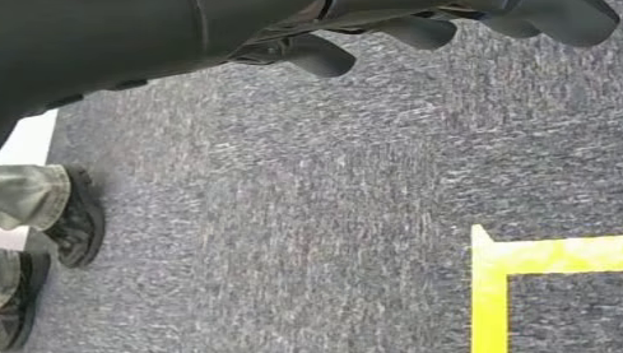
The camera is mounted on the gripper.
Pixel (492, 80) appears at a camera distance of 59.8 cm.
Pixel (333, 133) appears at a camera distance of 74.8 cm.
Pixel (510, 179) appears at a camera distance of 55.7 cm.
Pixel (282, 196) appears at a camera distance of 78.3 cm.
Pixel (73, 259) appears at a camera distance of 111.7 cm.
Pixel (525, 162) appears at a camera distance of 54.9 cm.
